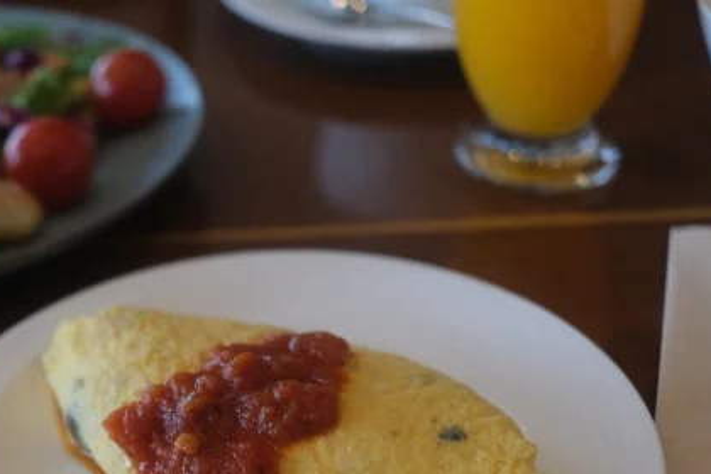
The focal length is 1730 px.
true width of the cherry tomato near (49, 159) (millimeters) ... 30
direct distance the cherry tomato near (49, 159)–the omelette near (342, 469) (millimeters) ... 207
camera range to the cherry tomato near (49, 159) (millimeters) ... 660
